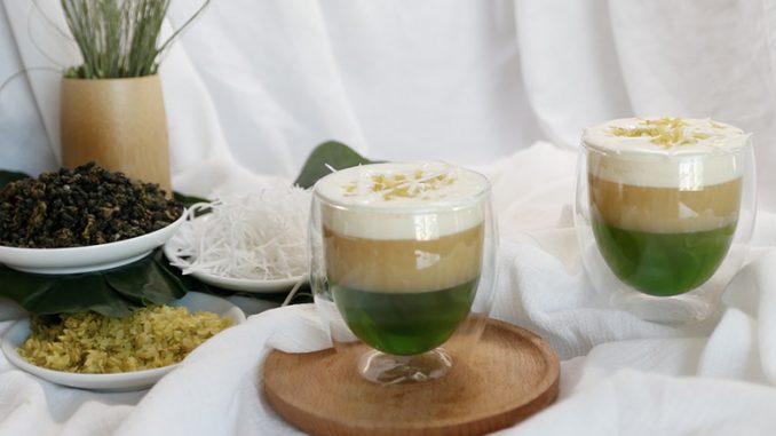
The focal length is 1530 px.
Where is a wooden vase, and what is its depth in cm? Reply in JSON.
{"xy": [117, 126], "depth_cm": 99.9}
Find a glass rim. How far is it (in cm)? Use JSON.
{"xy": [666, 153], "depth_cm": 76.0}
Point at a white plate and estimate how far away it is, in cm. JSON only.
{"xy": [234, 282], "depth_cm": 87.7}
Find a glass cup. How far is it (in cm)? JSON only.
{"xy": [403, 266], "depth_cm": 71.2}
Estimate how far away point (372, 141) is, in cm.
126.1
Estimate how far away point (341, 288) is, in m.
0.734
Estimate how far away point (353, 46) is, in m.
1.228
